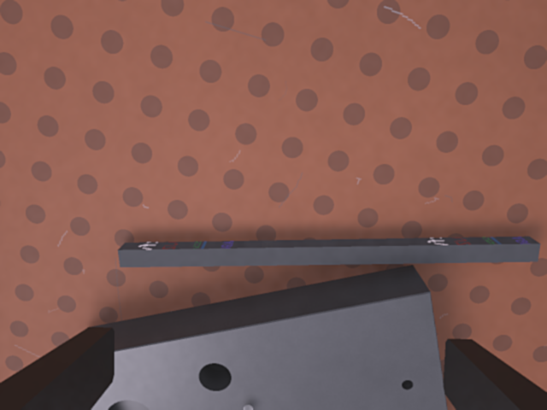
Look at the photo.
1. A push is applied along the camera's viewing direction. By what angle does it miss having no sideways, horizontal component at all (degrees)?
16
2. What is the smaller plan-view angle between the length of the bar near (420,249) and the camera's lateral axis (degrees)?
2
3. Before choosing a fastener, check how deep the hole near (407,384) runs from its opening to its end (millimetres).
5
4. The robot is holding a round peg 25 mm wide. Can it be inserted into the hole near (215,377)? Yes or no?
no
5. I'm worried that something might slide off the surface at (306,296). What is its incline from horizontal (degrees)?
90
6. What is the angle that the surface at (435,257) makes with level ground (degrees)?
0
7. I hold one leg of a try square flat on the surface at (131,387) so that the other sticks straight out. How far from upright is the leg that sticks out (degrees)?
0
